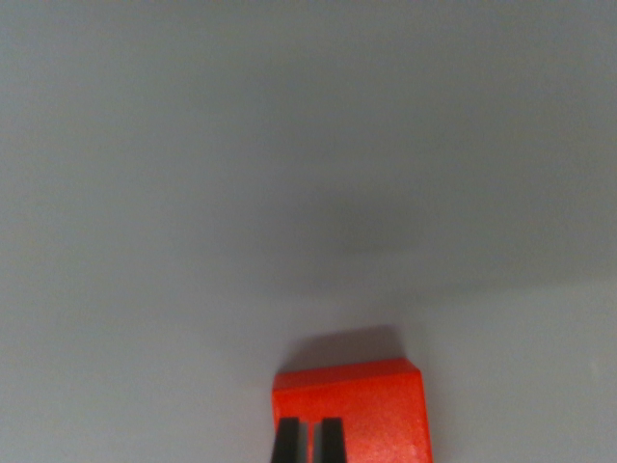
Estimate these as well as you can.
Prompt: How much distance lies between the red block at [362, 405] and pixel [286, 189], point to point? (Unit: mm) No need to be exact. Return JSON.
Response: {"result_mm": 72}

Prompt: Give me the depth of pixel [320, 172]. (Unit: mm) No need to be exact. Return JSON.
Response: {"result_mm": 193}

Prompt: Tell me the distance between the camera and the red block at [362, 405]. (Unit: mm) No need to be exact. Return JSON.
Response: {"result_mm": 174}

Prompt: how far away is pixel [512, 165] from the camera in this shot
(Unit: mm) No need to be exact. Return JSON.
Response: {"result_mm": 195}

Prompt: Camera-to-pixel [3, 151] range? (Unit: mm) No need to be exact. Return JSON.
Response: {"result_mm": 187}

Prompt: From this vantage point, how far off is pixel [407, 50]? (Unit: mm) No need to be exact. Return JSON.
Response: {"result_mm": 193}

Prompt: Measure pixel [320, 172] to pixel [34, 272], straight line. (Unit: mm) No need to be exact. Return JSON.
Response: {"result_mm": 96}

